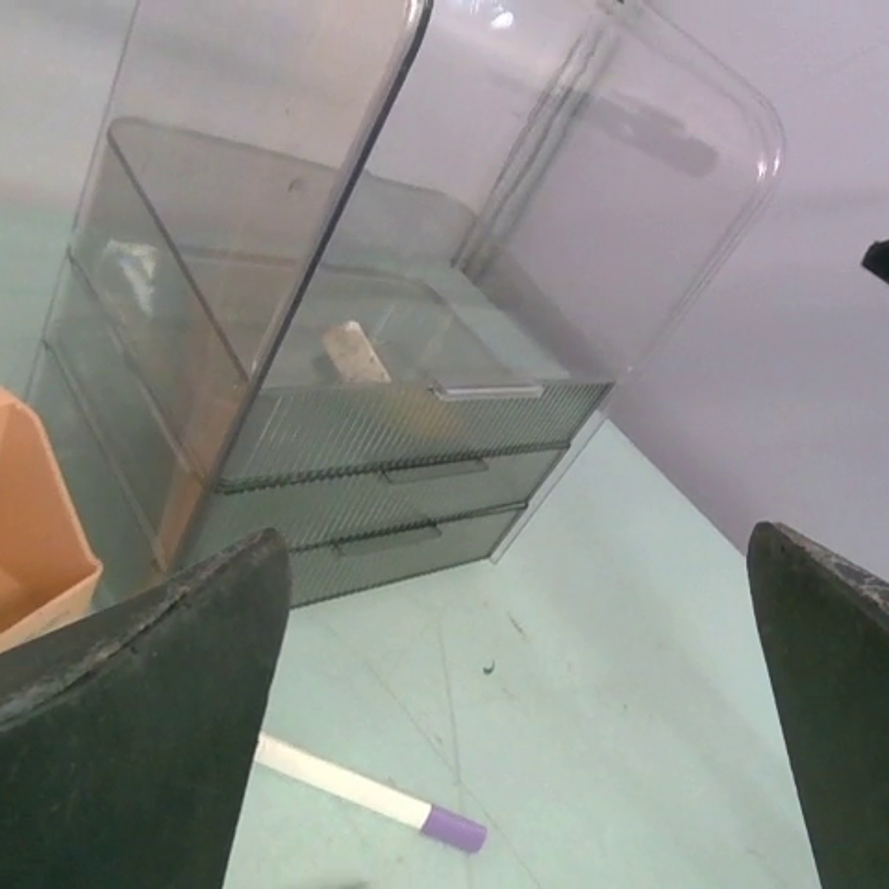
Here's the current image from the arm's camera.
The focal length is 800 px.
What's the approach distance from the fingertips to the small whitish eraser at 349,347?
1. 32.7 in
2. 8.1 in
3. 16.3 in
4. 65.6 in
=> 2
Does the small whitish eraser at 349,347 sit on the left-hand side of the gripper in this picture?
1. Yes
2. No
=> 1
